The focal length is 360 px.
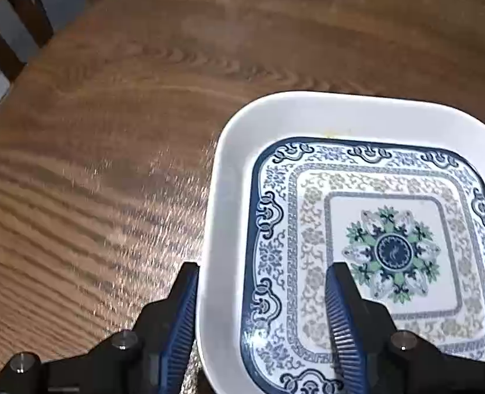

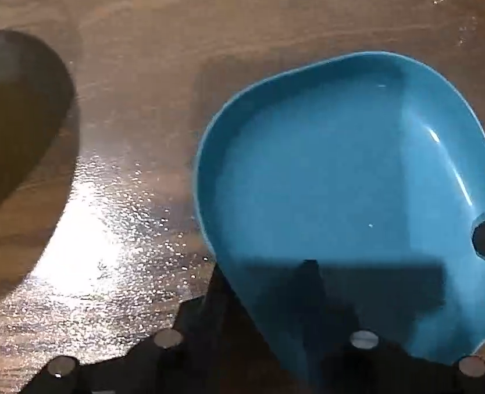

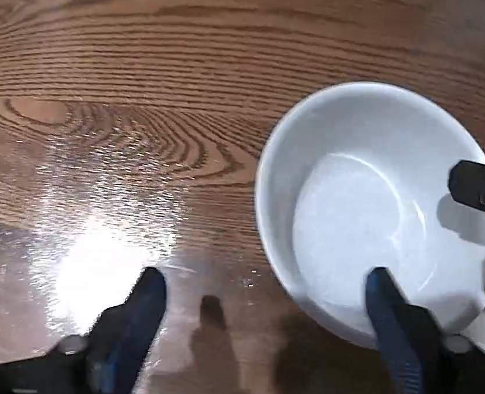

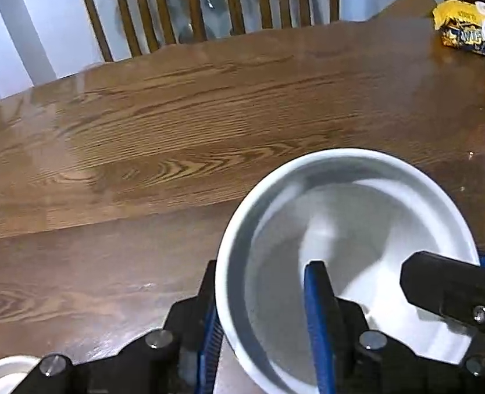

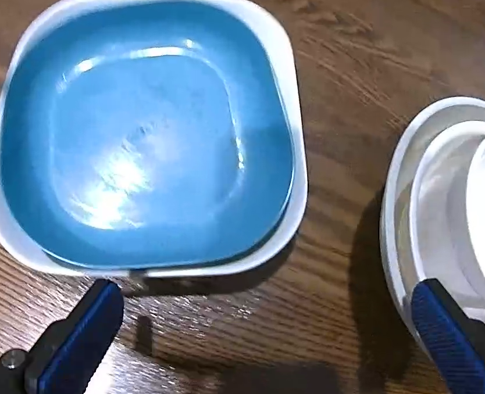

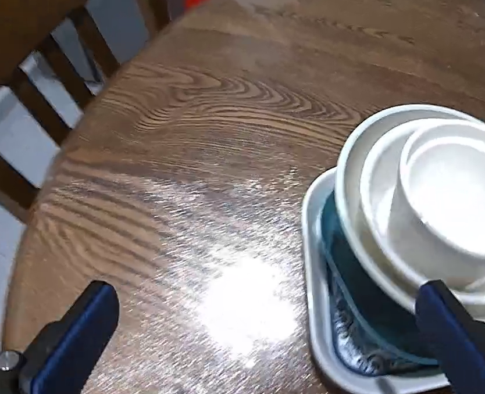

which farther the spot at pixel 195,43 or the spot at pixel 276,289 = the spot at pixel 195,43
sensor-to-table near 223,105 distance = 0.283 m
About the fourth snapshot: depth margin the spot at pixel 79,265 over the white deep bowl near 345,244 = 0.161 m
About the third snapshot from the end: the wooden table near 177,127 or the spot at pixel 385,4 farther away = the spot at pixel 385,4
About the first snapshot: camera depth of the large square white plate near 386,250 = 0.140 m
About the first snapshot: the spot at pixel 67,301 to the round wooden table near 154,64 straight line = 0.195 m
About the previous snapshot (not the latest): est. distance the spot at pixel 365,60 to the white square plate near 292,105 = 0.093 m
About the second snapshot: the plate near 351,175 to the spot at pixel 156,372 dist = 0.107 m
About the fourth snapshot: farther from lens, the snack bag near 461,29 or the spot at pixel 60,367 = the snack bag near 461,29
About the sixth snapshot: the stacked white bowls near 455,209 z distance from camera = 0.144 m
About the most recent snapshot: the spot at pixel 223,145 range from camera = 0.260 m
